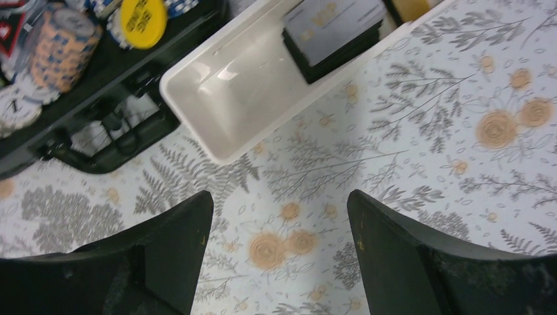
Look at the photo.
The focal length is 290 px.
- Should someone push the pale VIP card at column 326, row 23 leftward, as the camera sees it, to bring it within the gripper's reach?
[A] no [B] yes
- [B] yes
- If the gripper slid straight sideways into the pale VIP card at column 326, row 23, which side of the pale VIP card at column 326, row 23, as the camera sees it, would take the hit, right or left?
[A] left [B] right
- [A] left
